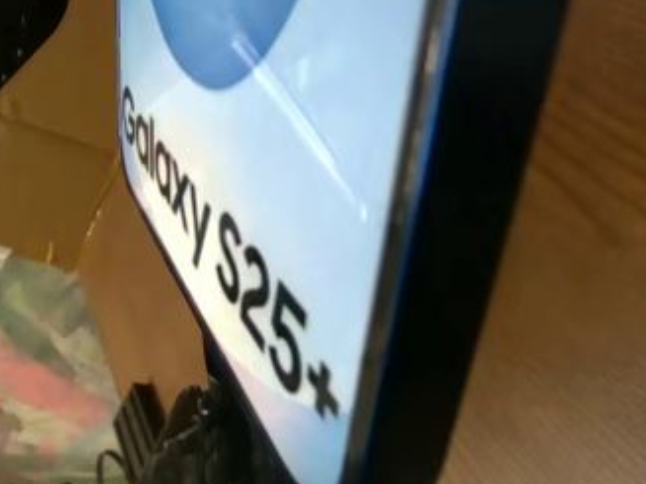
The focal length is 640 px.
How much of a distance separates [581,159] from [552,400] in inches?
5.40

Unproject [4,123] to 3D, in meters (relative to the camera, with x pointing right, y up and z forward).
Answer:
(-0.447, 0.166, 0.837)

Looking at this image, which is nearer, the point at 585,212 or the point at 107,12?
the point at 585,212

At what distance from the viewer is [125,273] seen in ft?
2.742

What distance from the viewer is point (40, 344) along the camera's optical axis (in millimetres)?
1067

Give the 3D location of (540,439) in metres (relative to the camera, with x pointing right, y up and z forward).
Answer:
(0.114, -0.106, 0.375)

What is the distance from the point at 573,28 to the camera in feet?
1.374

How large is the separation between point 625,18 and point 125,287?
25.24 inches

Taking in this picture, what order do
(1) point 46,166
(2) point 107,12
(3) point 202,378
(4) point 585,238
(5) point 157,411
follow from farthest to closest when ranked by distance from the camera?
(1) point 46,166
(2) point 107,12
(5) point 157,411
(3) point 202,378
(4) point 585,238

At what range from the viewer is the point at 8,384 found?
1077 mm

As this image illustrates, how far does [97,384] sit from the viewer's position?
1.163 metres

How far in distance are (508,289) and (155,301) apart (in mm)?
470

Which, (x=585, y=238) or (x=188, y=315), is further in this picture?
(x=188, y=315)

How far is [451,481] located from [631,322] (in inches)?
5.50

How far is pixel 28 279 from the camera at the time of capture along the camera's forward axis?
0.993 m

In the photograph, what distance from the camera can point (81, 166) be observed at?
0.928 meters

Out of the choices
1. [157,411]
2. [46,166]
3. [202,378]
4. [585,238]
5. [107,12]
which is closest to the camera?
[585,238]

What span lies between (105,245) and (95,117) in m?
0.191

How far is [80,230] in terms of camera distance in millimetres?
985

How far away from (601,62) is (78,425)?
3.632 ft

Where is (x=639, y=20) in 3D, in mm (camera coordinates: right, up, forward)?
(177, 127, 388)

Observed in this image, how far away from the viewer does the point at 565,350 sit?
37.6cm
